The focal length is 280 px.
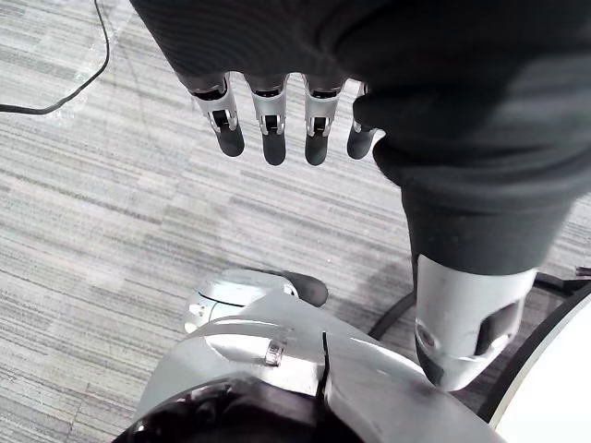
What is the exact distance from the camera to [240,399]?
0.098 meters

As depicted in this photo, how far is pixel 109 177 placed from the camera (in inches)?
23.41

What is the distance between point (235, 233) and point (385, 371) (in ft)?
1.647

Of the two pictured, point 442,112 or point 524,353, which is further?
point 524,353

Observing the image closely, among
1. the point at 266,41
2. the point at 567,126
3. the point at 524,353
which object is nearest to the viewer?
the point at 567,126

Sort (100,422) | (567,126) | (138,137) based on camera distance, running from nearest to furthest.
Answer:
(567,126) < (100,422) < (138,137)

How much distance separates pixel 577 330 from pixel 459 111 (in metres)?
0.303

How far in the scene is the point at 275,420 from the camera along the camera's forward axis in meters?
0.092

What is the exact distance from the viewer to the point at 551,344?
0.767 ft

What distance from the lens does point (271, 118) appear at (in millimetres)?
164

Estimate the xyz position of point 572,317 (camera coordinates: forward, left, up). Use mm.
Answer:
(239, -231, -74)

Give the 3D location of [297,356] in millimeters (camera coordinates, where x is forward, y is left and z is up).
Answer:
(114, 2, -51)

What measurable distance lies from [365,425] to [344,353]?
0.035 metres

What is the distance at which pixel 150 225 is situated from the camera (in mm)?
577

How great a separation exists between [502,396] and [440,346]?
0.215 meters

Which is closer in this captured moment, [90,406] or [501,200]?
[501,200]

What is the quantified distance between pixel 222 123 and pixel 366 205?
0.488 meters

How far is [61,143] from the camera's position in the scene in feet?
1.993

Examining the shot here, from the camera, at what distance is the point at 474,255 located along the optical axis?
0.064 meters

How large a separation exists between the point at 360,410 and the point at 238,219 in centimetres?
52.7

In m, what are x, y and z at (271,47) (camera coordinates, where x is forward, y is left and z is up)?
(0.076, 0.009, 0.050)

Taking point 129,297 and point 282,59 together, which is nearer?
point 282,59

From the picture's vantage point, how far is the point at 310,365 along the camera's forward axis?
4.36 inches
